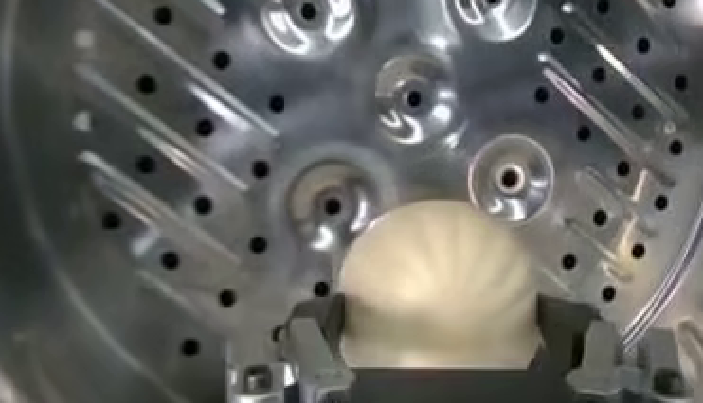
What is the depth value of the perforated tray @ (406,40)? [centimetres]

Maybe 23.4 centimetres.

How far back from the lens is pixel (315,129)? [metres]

Approximately 0.232 metres.

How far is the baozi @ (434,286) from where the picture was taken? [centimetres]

It's 22.1 centimetres away.

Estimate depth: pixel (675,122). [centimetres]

About 25.2 centimetres from the camera.

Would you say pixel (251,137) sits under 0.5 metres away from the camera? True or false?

True

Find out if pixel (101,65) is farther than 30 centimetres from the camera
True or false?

False

